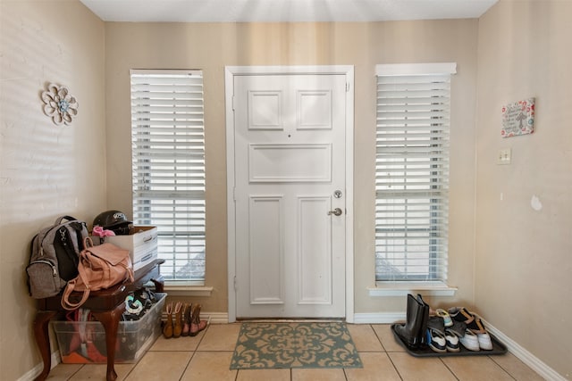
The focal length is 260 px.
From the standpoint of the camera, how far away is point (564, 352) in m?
1.48

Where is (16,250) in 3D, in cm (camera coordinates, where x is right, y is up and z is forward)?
(-149, -33, 146)

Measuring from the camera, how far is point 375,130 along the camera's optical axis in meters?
2.14

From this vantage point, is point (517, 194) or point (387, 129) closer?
point (517, 194)

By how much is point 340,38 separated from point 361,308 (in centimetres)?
219

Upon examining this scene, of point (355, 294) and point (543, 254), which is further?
point (355, 294)

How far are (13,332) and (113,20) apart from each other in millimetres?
2237

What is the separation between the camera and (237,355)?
178cm

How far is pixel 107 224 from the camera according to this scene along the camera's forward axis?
1812 mm

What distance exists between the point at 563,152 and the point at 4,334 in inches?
126

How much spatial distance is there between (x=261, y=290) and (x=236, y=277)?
0.23 metres

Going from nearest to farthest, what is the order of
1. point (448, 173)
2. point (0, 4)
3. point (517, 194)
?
point (0, 4), point (517, 194), point (448, 173)

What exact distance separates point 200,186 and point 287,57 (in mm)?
1258

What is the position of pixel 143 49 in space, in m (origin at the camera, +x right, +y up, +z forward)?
(-1.15, 1.14, 2.13)

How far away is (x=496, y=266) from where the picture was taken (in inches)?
76.3

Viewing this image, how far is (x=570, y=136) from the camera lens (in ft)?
4.74

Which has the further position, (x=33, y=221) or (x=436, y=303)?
(x=436, y=303)

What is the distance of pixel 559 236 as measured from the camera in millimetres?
1509

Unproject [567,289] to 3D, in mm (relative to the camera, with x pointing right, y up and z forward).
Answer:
(1556, -548, 1461)

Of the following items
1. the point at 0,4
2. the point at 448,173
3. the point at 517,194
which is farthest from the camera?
the point at 448,173

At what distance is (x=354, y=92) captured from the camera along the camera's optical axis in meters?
2.12

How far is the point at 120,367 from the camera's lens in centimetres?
168

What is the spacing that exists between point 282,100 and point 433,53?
1.26 metres
